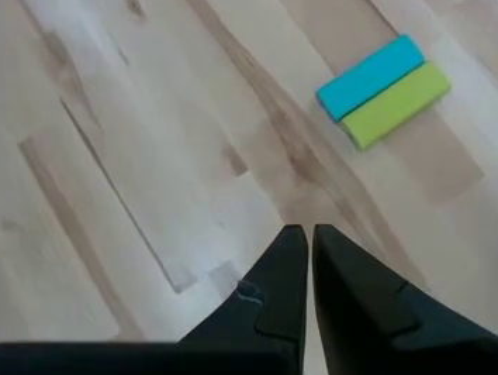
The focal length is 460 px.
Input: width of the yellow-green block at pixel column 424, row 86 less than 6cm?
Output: yes
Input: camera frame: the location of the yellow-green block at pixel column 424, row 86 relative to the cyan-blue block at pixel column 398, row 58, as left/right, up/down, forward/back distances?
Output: 1.6cm right / 2.0cm down / 0.4cm back
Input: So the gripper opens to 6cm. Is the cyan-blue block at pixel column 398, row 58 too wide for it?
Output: no
